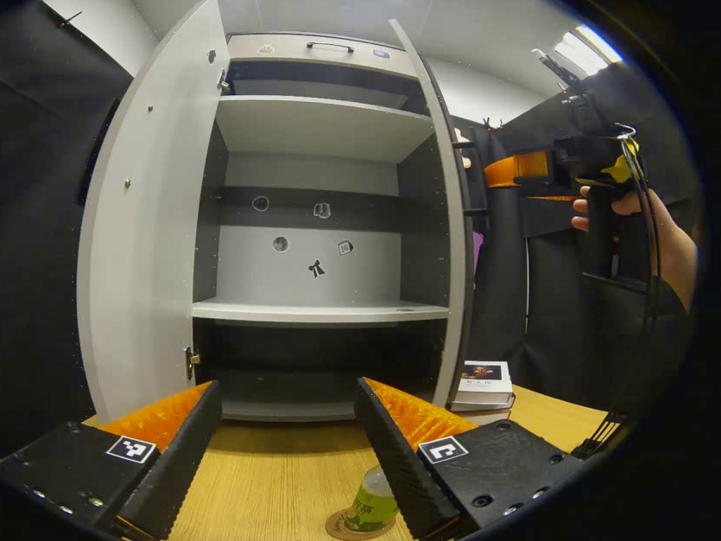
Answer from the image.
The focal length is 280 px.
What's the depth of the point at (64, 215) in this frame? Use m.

Close to 0.421 m.

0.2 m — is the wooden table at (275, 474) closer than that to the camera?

no

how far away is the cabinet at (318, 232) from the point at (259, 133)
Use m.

About 0.307 m.

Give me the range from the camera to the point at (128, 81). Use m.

It's about 0.533 m away.

